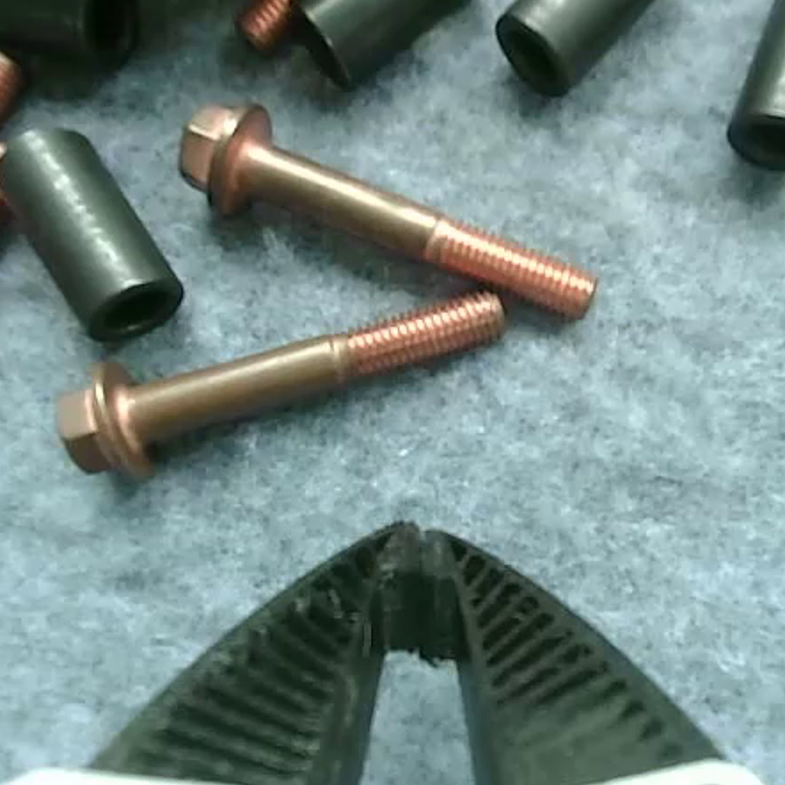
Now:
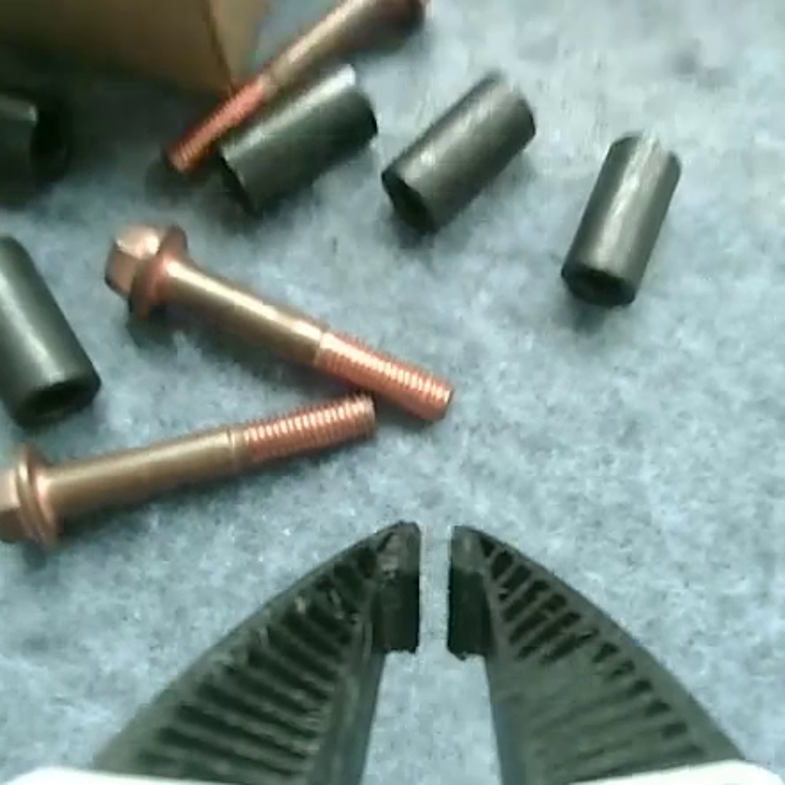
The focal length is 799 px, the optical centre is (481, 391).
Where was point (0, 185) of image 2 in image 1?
[65, 72]
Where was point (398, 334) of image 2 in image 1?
[526, 218]
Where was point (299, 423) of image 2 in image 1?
[412, 328]
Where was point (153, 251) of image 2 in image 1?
[230, 133]
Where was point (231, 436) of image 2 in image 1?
[334, 345]
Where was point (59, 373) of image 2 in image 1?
[134, 281]
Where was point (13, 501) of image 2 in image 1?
[90, 426]
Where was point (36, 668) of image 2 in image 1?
[132, 607]
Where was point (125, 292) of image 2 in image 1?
[202, 184]
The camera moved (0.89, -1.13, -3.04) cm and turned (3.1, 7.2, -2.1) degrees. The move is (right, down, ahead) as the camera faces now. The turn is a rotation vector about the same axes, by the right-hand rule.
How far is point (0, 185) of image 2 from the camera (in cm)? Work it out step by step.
Same point in image 1: (65, 72)
Lens distortion: small
Without the rotation = (65, 72) rotated by (-3.1, -7.2, 2.1) degrees = (-49, 81)
Disparity in y = 81 − 185 = -104 px
Pixels from centre = 81 − 391 = -310 px
Depth = (focal length × move down − pixels from centre × move ahead) / disparity = (799 × (-1.13) − (-310) × (-3.04)) / (-104) = (-902.87 − 942.4) / (-104) = -1845.27 / (-104) = 17.7 cm
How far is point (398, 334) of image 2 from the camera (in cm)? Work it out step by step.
Same point in image 1: (526, 218)
Lens distortion: small
Without the rotation = (526, 218) rotated by (-3.1, -7.2, 2.1) degrees = (431, 263)
Disparity in y = 263 − 334 = -71 px
Pixels from centre = 263 − 391 = -128 px
Depth = (focal length × move down − pixels from centre × move ahead) / disparity = (799 × (-1.13) − (-128) × (-3.04)) / (-71) = (-902.87 − 389.12) / (-71) = -1291.99 / (-71) = 18.2 cm
